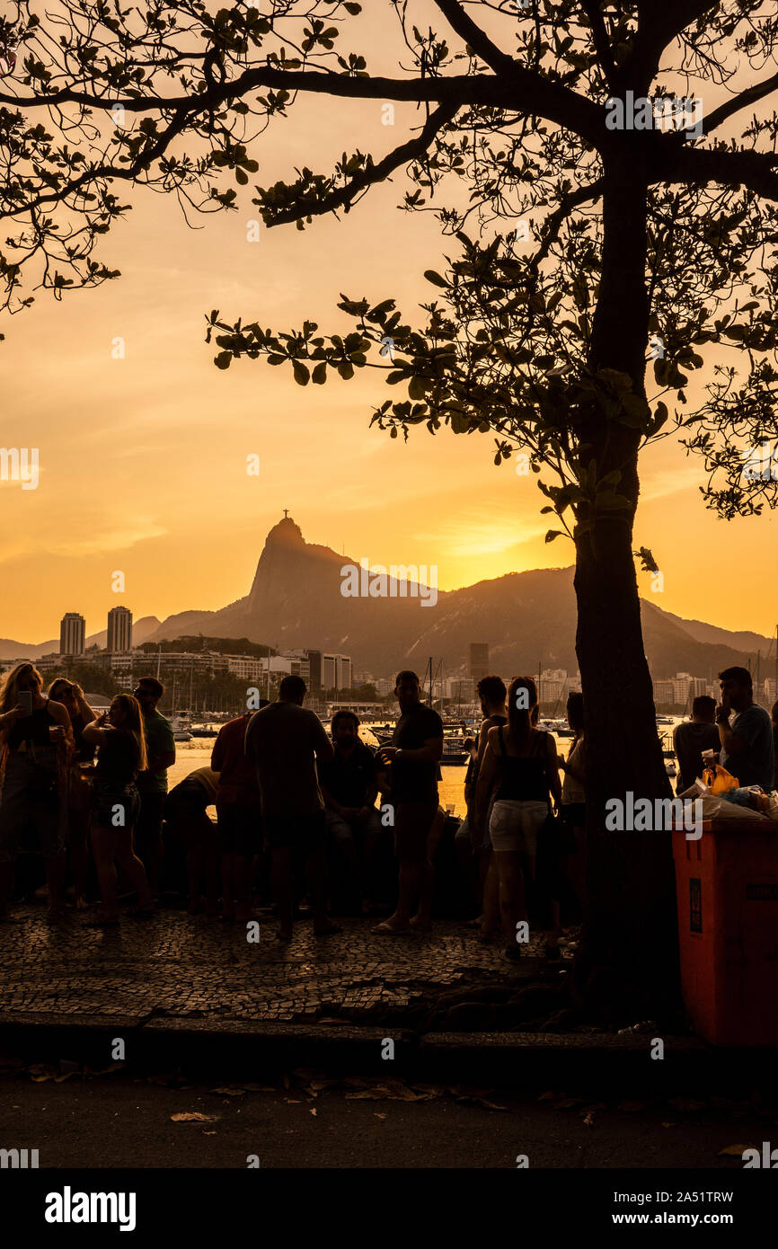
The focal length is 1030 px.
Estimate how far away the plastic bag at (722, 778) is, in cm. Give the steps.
Opposite edges: (706, 788), (736, 778)
Real size: about 18.2 cm
Apparent size = sqrt((736 - 706)^2 + (788 - 778)^2) = 32 px
Depth = focal length * real size / apparent size = 1030 * 18.2 / 32 = 585.8 cm
